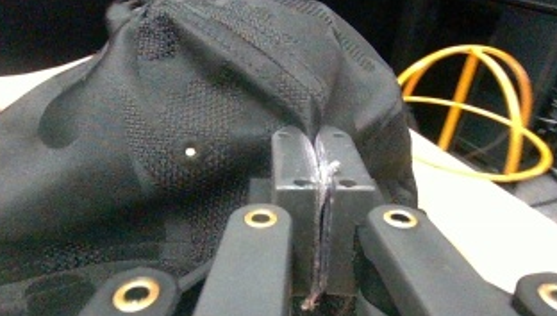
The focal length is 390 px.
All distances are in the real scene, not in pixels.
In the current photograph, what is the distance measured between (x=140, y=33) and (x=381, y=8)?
1510mm

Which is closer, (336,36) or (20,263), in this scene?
(20,263)

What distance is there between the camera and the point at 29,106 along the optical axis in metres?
0.132

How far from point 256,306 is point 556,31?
1.600 m

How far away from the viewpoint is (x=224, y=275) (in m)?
0.061

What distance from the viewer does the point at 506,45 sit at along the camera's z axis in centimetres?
142.4

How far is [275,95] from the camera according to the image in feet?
0.390

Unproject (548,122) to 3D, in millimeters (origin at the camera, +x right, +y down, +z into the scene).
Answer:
(1160, -155, 1679)

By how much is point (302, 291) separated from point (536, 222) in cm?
59.3

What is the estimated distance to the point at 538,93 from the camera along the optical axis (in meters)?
1.388

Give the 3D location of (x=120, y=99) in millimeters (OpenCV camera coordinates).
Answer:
(-49, -18, 117)

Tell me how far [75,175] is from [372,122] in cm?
10.4

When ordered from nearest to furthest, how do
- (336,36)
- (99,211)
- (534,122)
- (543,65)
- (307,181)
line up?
1. (307,181)
2. (99,211)
3. (336,36)
4. (543,65)
5. (534,122)

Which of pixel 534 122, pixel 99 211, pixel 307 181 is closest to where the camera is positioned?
pixel 307 181

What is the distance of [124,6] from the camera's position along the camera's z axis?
253 millimetres

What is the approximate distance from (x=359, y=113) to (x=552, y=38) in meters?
1.507

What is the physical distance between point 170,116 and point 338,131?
2.06 inches

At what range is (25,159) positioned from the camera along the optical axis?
0.394 ft

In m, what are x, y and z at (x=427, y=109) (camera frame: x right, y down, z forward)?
(0.659, -0.215, 1.725)

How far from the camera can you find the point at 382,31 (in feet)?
5.026

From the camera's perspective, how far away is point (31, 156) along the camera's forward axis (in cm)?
12.0

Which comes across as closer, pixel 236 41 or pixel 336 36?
pixel 236 41

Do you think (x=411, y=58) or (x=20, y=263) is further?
(x=411, y=58)
